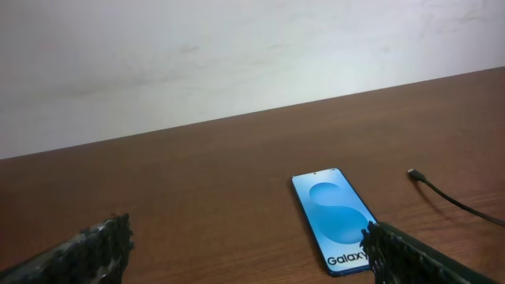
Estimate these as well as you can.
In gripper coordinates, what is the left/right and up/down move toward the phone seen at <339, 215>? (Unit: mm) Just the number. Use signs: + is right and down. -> 105, 142
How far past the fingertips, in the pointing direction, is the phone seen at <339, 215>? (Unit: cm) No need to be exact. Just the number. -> 17
